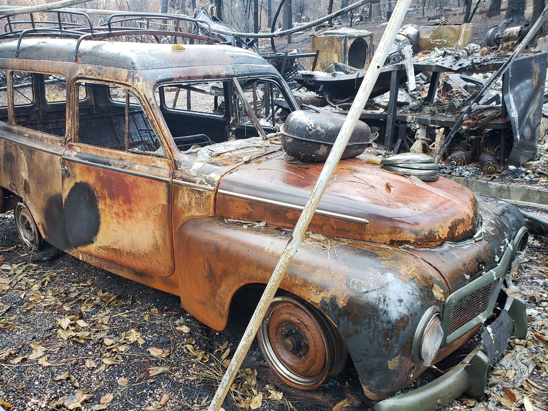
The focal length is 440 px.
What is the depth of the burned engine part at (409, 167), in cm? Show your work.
Opposite edges: (381, 160), (439, 176)
True size ≈ 38.9 cm
Size in pixels = √((439 − 381)² + (176 − 160)²) = 60 px
Distance from the camera = focal length × true size ÷ size in pixels = 440 × 38.9 ÷ 60 = 285.3 cm
